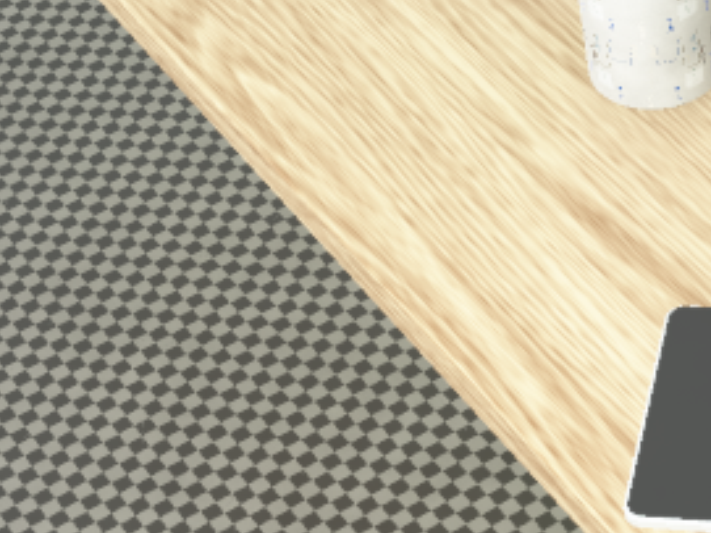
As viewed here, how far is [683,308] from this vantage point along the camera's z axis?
1.508 meters

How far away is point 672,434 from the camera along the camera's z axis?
1.446 meters

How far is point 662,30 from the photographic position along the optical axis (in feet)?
5.202

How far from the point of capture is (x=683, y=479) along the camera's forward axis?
1.423 m

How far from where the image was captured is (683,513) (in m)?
1.407

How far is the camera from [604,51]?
1.612 meters
